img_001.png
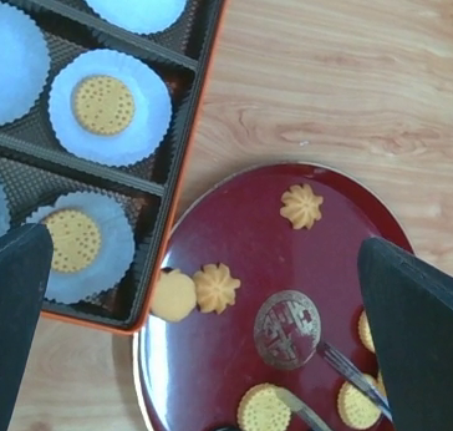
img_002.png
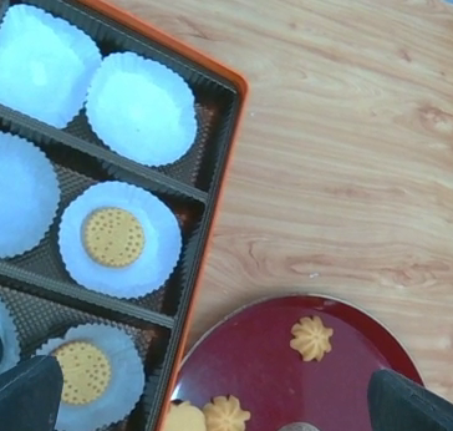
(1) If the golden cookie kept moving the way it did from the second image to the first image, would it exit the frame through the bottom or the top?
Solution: The top
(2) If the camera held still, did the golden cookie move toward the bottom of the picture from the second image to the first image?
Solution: No
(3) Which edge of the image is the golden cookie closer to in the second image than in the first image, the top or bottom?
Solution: Bottom
